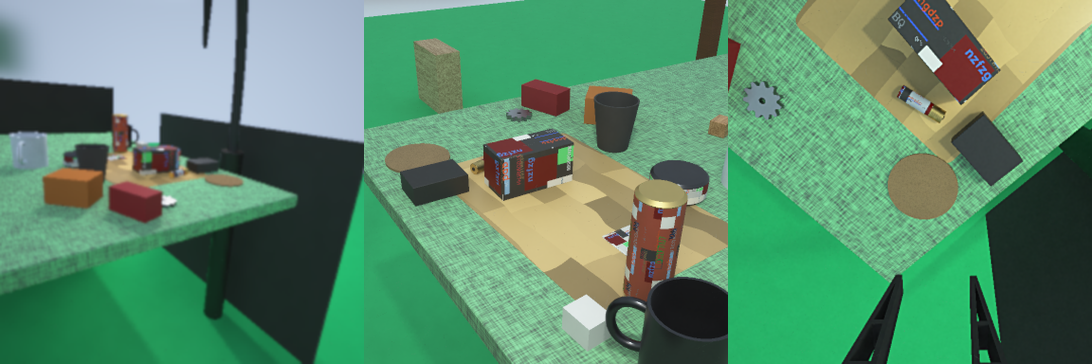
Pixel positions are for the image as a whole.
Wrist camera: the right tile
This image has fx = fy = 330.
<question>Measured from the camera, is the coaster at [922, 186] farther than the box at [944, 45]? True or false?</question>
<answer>True</answer>
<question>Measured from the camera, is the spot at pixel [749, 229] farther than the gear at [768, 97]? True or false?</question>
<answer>True</answer>
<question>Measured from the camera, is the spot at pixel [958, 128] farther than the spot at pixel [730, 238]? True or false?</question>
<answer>False</answer>
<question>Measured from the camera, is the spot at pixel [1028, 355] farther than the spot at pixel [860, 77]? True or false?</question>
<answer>True</answer>
